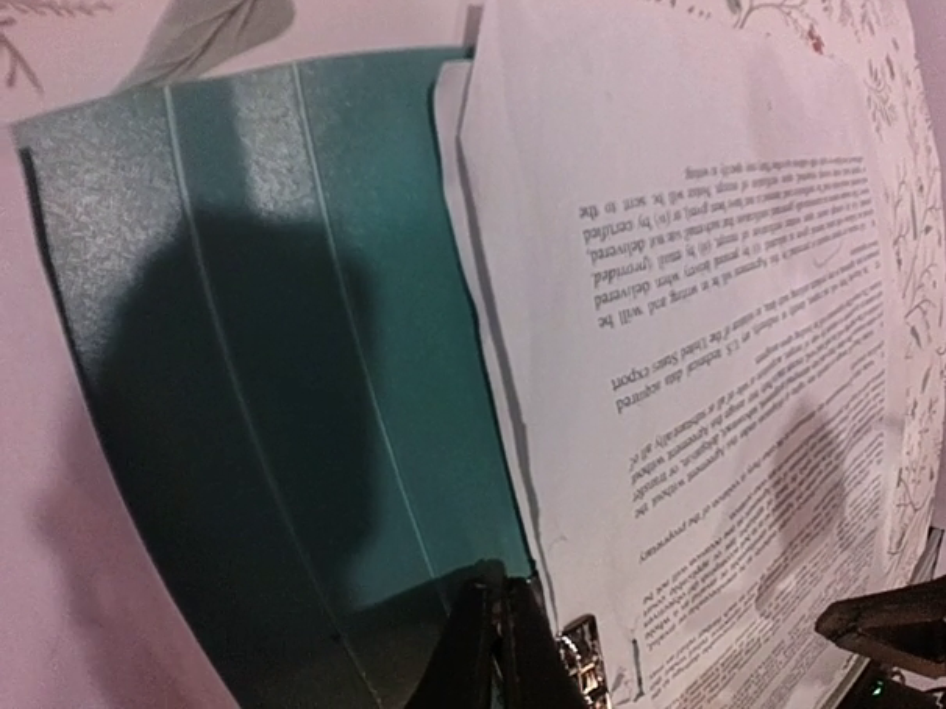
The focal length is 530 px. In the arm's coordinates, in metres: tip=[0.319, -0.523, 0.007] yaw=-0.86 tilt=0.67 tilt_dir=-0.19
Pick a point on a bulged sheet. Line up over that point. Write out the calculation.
Bulged sheet: at (672, 228)
Where the gripper would land: (496, 600)
Gap right in the image: about 0.050 m
Gap up in the image: about 0.075 m
Image right, in the arm's axes = (cos(yaw), sin(yaw)) = (cos(-0.86), sin(-0.86)) = (0.652, -0.758)
Image up, in the arm's axes = (-sin(yaw), cos(yaw)) = (0.758, 0.652)
Move = gap right * image right + gap up * image up = 0.050 * (0.652, -0.758) + 0.075 * (0.758, 0.652) = (0.089, 0.011) m
Goal = tip + move = (0.319, -0.523) + (0.089, 0.011) = (0.408, -0.512) m
Distance to move = sqrt(0.089^2 + 0.011^2) = 0.090 m
Lined up already (within 0.02 m)? 0.090 >= 0.02, so no
